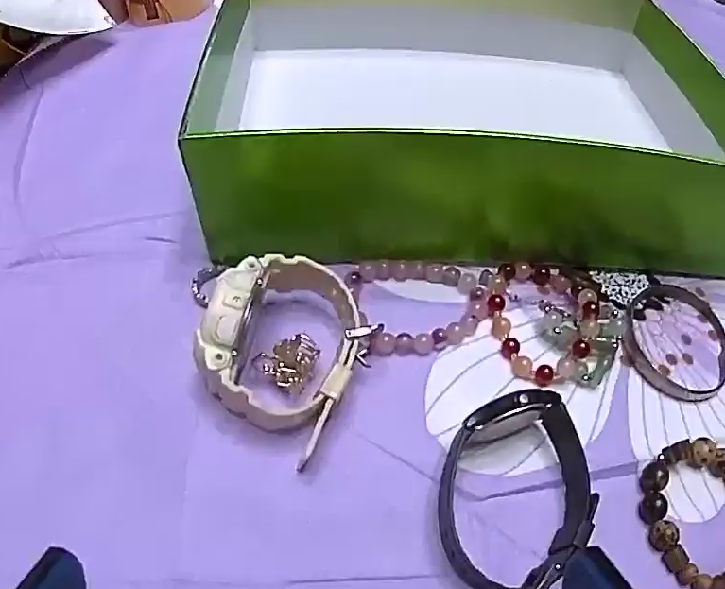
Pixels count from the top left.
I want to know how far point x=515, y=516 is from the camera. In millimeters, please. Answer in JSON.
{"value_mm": 194}
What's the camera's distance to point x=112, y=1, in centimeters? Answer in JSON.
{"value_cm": 41.4}
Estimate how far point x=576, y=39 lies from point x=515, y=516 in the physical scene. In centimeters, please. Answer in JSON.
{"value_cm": 33.6}
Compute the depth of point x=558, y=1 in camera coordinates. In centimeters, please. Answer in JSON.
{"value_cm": 35.1}
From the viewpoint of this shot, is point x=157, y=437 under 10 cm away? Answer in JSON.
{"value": false}
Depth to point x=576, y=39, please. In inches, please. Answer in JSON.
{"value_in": 14.7}
